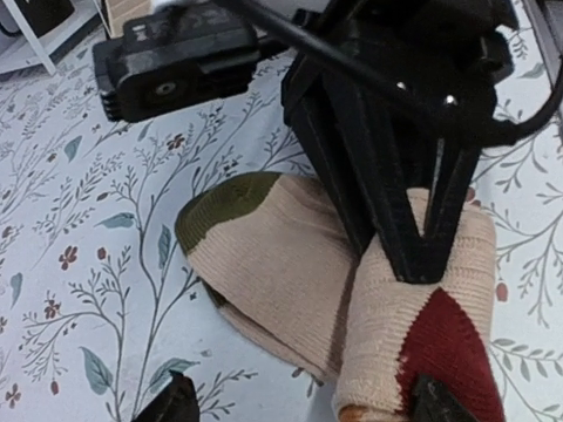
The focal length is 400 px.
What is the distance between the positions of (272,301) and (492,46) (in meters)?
0.130

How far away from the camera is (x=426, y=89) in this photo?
0.124m

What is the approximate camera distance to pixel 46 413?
0.166 meters

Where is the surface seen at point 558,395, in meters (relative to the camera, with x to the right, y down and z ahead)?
(0.100, 0.069, 0.111)

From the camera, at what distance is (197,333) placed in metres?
0.173

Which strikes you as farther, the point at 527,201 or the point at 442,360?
the point at 527,201

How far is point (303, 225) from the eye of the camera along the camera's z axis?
179 millimetres

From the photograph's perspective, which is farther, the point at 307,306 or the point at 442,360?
the point at 307,306

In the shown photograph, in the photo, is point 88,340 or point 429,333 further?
point 88,340

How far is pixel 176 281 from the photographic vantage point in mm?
193

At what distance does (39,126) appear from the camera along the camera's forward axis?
1.184ft

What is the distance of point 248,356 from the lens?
0.523 feet

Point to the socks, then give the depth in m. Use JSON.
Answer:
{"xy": [285, 263], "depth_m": 0.170}

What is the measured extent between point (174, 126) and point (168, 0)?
17.0cm

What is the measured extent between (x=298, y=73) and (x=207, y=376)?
0.134 meters

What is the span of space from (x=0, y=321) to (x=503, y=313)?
284 mm

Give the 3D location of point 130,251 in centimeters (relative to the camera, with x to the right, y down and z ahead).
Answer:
(-8.5, 2.3, 21.5)

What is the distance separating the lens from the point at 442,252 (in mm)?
124
